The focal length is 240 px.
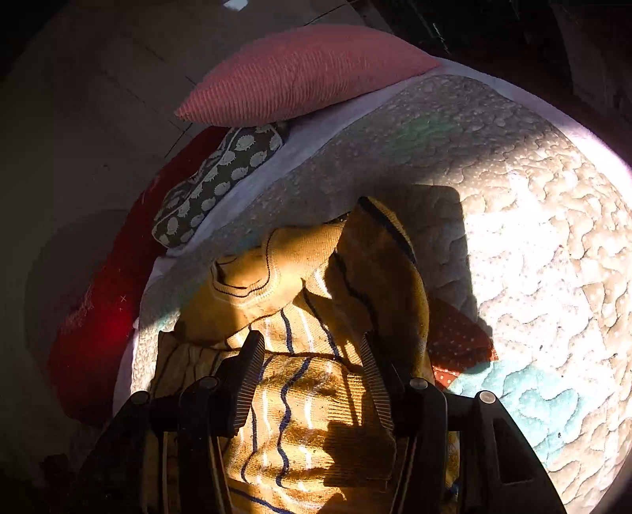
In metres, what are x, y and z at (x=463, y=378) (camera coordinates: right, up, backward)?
(0.084, -0.059, -0.106)

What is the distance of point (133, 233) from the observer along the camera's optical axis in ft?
2.044

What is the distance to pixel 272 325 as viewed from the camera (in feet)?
0.641

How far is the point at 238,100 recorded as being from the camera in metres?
0.245

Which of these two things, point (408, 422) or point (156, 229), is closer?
point (408, 422)

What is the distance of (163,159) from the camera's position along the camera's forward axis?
184.3cm

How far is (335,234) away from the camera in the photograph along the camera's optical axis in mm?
189

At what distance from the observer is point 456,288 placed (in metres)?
0.130

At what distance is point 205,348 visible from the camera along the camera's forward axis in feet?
0.862

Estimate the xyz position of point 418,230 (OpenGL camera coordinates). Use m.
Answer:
(0.077, 0.031, -0.162)

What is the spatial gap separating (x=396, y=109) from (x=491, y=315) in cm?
27.7

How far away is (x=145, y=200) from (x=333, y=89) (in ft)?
2.511

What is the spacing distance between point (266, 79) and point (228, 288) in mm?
276

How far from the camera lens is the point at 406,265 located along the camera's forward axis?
0.352 feet

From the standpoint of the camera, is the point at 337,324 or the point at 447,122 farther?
the point at 447,122

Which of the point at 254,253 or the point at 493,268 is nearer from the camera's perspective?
the point at 493,268

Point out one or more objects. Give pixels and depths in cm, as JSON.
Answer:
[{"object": "collar", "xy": [245, 285], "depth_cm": 26.5}]

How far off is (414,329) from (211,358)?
223mm
